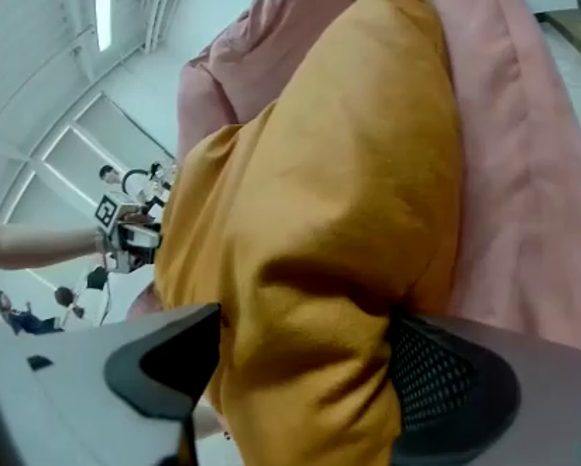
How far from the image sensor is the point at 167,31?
2.588 meters

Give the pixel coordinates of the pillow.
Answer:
(316, 319)

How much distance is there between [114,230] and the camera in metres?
0.352

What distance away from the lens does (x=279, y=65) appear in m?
0.292

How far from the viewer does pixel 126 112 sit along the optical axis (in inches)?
117.48

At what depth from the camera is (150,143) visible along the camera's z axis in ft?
11.421

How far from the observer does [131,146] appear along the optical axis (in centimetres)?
328.6

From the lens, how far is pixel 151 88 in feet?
10.134

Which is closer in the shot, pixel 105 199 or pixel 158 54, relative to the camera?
pixel 105 199

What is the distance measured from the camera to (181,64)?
10.586 ft

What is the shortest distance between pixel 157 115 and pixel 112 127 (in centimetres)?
87.8

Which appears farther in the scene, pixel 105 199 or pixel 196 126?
pixel 196 126

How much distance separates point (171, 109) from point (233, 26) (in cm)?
427.7

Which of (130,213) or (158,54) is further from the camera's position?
(158,54)

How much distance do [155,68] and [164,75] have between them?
0.223 m

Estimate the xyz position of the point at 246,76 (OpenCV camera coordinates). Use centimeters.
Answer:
(-9.1, -30.0, 34.9)

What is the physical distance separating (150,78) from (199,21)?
1.504 metres

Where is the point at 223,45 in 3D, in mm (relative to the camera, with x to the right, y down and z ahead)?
(-143, -372, 329)
